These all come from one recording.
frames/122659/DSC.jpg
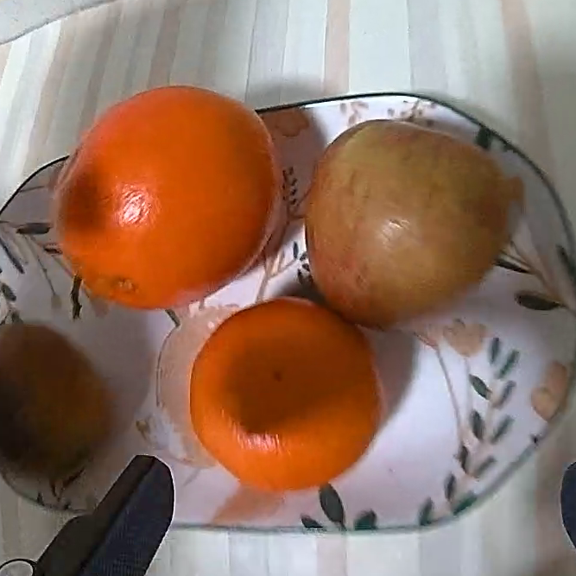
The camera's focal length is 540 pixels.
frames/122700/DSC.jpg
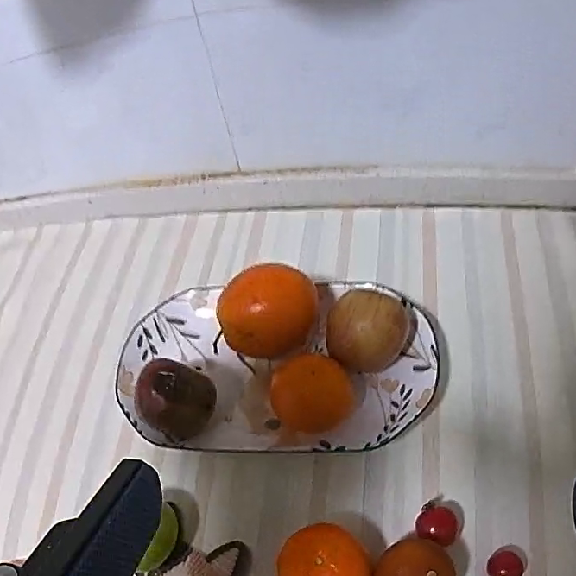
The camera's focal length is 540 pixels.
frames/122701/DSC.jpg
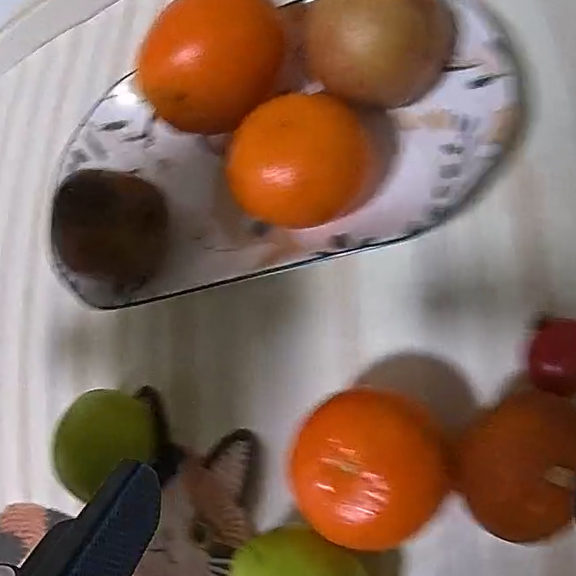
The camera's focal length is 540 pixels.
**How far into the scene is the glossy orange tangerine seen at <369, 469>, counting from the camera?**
18.2 cm

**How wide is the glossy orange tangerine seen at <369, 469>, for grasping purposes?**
6.0 cm

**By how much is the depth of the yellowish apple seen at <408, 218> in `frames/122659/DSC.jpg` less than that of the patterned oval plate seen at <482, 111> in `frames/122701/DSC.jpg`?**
8.2 cm

